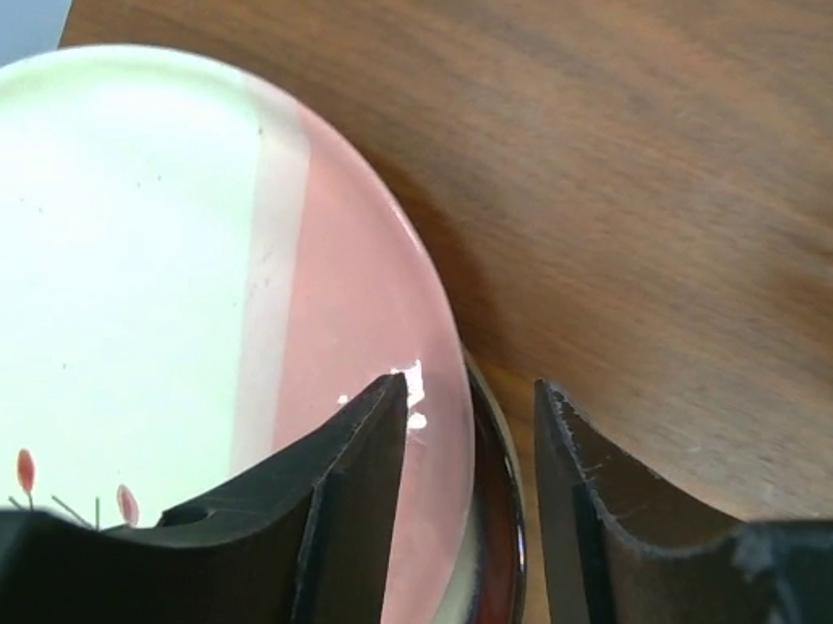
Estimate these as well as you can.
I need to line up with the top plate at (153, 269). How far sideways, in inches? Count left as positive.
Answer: 4
